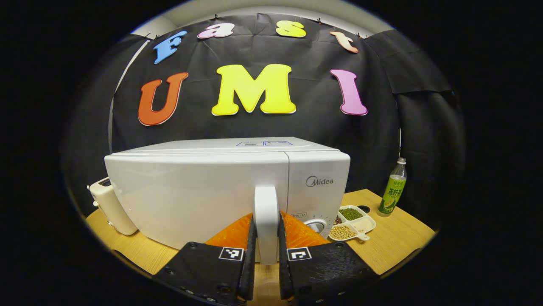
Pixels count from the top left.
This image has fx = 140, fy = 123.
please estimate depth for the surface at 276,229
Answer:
About 10.3 centimetres.
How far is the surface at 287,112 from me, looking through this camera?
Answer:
About 51.8 centimetres.
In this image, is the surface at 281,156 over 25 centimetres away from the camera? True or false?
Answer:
False.
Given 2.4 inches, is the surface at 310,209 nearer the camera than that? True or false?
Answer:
False.
